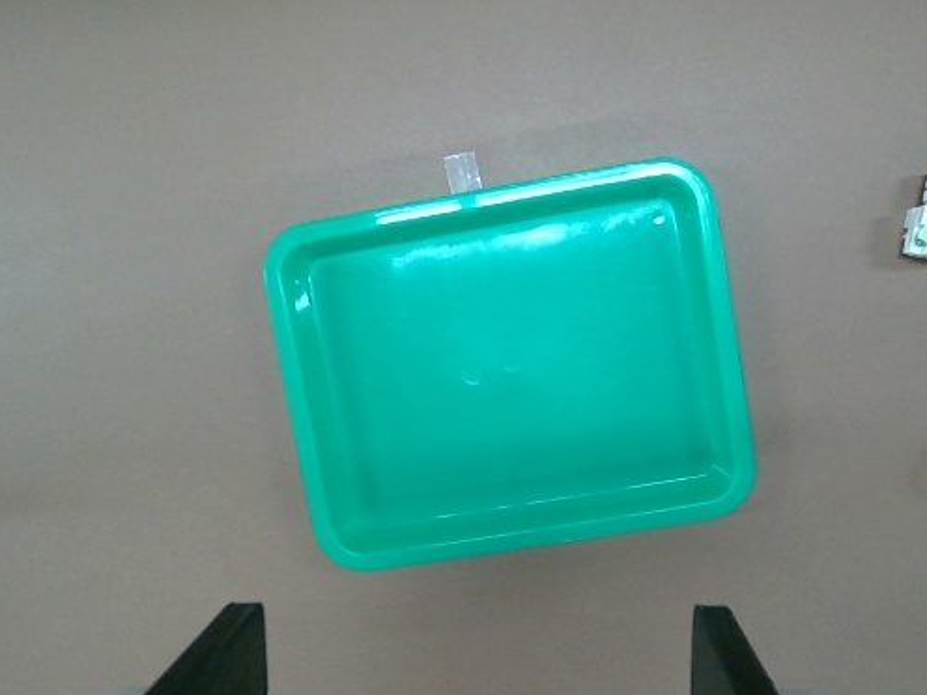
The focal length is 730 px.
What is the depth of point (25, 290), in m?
0.570
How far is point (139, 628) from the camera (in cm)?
60.2
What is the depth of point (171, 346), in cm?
57.0
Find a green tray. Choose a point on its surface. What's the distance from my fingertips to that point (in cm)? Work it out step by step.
Where the fingertips would meet: at (481, 621), depth ≈ 16.4 cm
Green tray: at (511, 367), depth ≈ 55.7 cm
Ahead = object depth - fingertip depth = 55.7 - 16.4 = 39.3 cm
Right of the fingertips ≈ -0.2 cm
Down from the fingertips ≈ -4.8 cm
Total distance = √(ahead² + right² + down²) = √(39.3² + (-0.2)² + (-4.8)²) = 39.6 cm
